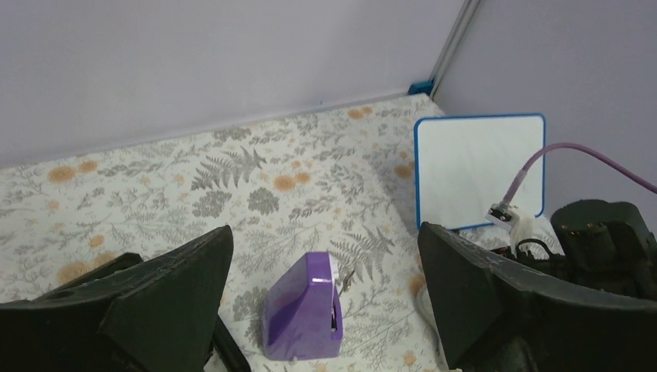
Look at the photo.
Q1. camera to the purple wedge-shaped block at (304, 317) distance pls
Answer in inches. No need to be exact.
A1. 14 in

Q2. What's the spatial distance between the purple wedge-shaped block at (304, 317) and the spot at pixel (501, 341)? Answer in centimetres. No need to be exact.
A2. 30 cm

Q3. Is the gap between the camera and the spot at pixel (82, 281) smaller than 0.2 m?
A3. no

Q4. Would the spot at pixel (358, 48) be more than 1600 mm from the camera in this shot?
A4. no

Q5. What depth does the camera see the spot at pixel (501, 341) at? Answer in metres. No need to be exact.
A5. 0.09 m

